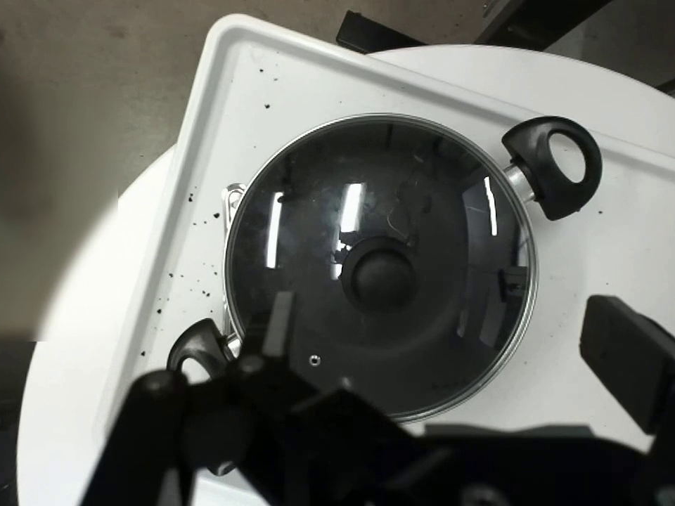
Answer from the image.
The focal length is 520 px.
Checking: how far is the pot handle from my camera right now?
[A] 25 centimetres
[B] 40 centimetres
B
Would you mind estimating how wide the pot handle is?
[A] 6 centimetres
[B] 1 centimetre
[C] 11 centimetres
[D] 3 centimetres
A
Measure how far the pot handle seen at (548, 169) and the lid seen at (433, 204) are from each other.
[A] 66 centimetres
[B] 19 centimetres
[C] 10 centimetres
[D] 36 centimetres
C
